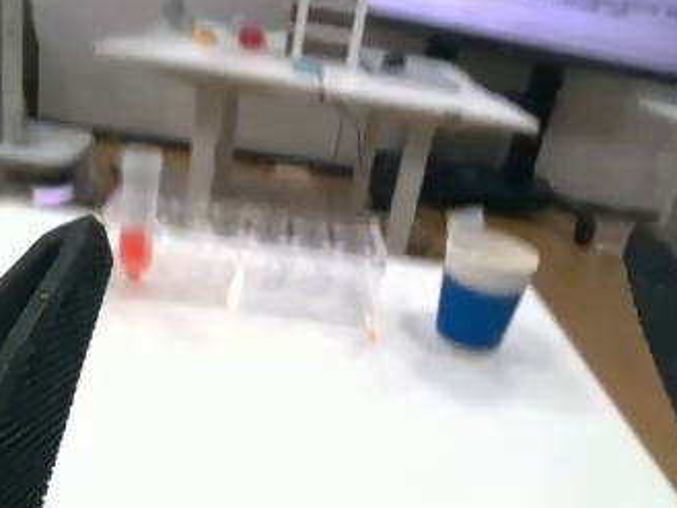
Need to know how long the cup near (490, 266) is before moving on. Answer in centimeters. Format: JSON
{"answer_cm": 10.7}
distance from camera to the cup near (490, 266)? Answer in centimeters. Format: JSON
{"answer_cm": 53.6}
How wide do my fingers need to spread to hold the cup near (490, 266)? Answer in centimeters. Format: JSON
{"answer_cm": 6.6}
